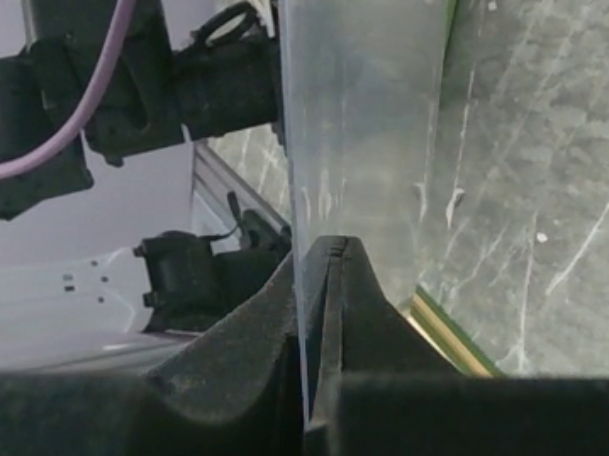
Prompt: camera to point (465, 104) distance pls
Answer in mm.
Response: 466

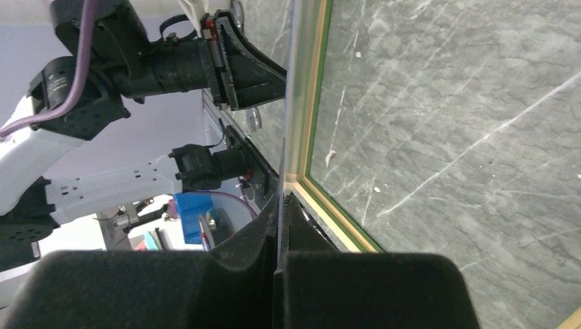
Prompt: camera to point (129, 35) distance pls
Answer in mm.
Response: 288

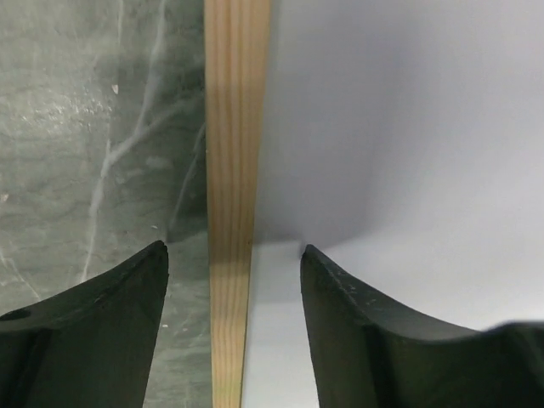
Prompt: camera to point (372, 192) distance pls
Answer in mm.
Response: 153

